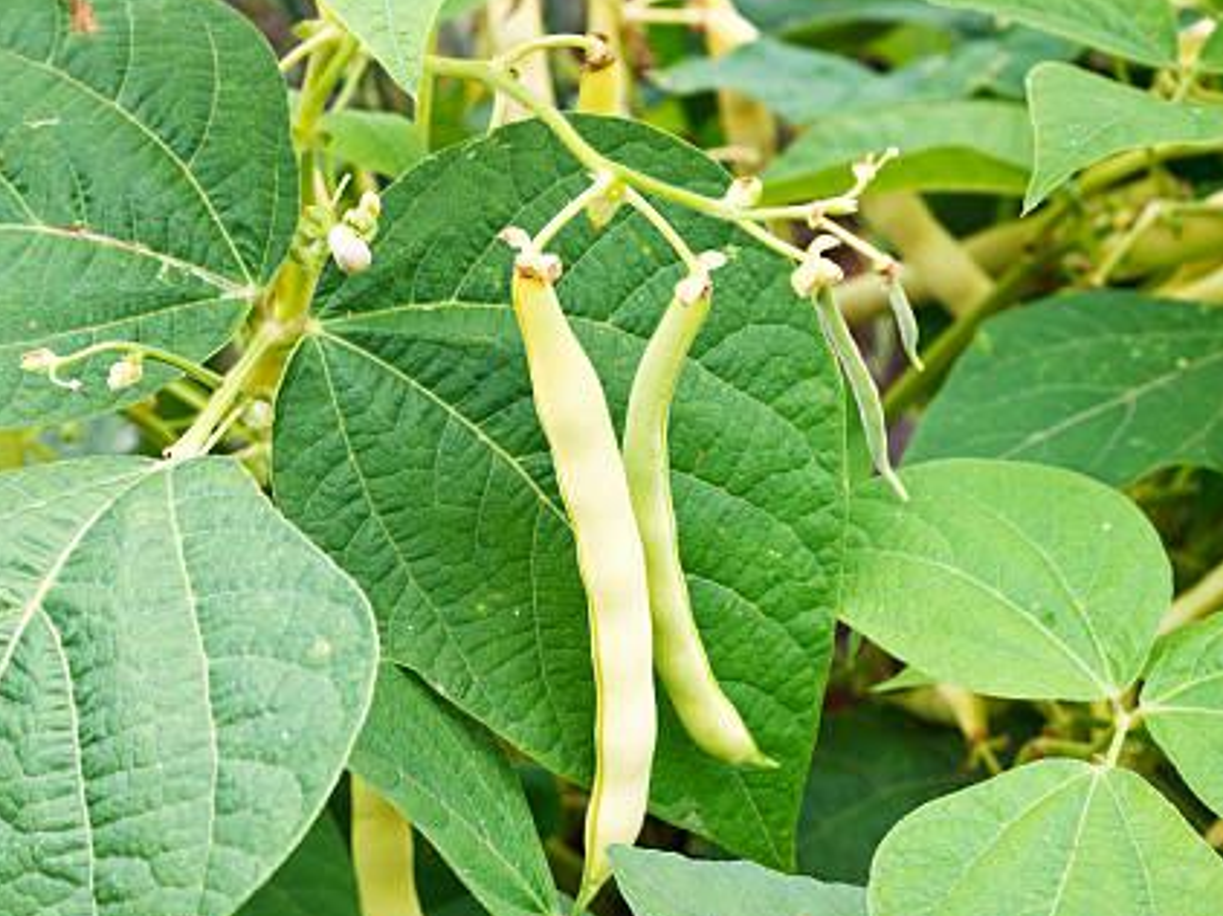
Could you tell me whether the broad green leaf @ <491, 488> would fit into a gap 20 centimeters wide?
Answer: yes
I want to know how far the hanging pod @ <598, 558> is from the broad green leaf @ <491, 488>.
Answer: 3.3 centimeters
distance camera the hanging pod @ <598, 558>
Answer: 43.4 centimeters
